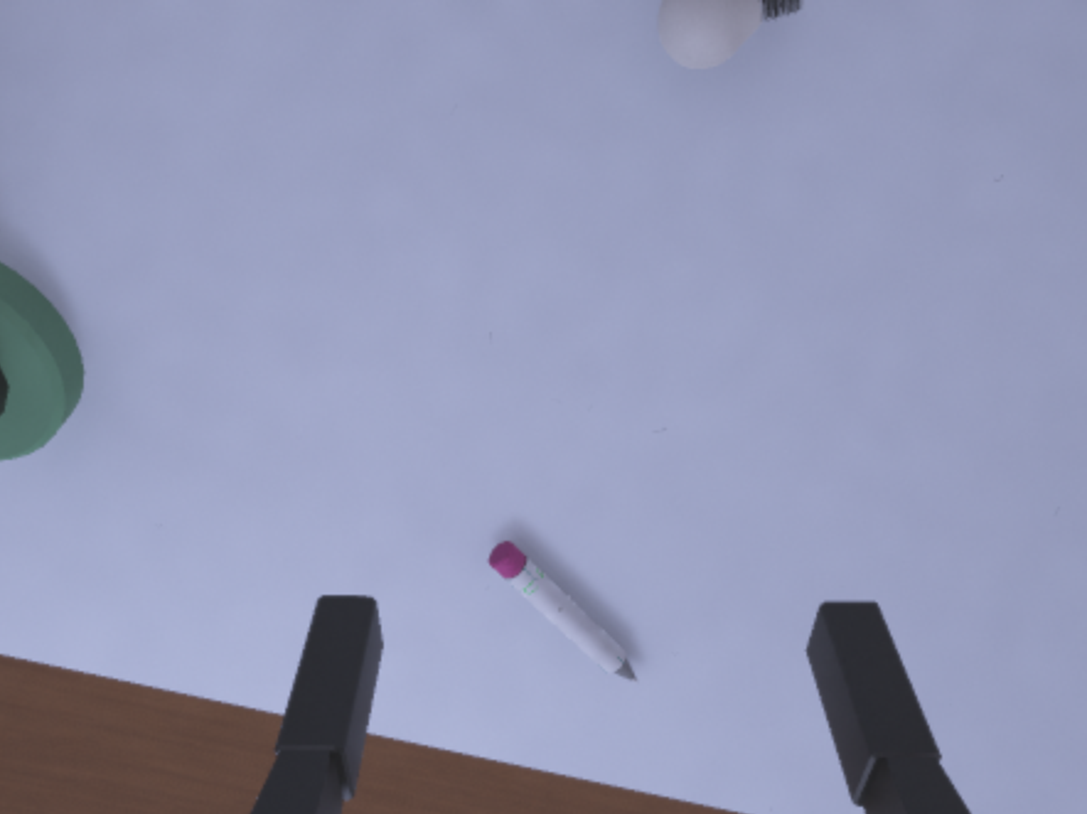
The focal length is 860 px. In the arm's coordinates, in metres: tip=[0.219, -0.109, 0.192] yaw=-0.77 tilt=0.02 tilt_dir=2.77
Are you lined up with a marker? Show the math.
Marker: pixel (559, 608)
Where the gripper would land: (579, 204)
Offset right in the picture ≈ -0.002 m
Offset up in the picture ≈ -0.190 m
Picture right, in the arm's axes = (cos(yaw), sin(yaw)) = (cos(-0.77), sin(-0.77)) = (0.718, -0.696)
Picture up, in the arm's axes = (-sin(yaw), cos(yaw)) = (0.696, 0.718)
Move = offset right · picture right + offset up · picture up = -0.002 · (0.718, -0.696) + (-0.190) · (0.696, 0.718) = (-0.134, -0.135) m
Goal = tip + move = (0.219, -0.109) + (-0.134, -0.135) = (0.085, -0.244) m
Length of the move = √((-0.134)² + (-0.135)²) = 0.190 m
Lined up (within 0.02 m)? 0.190 ≥ 0.02, so no
